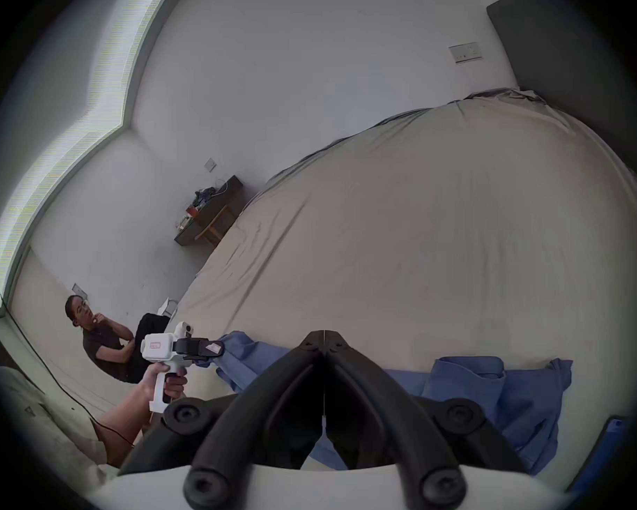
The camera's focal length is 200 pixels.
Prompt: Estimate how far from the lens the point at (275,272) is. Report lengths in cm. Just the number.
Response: 55.8

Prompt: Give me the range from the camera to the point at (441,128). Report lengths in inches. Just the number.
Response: 22.0

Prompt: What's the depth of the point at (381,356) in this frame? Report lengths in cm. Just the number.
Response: 25.0

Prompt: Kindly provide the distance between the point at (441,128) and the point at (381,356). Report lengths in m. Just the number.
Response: 0.794

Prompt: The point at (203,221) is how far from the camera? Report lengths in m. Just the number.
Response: 1.449

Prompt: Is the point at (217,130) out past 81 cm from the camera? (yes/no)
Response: yes

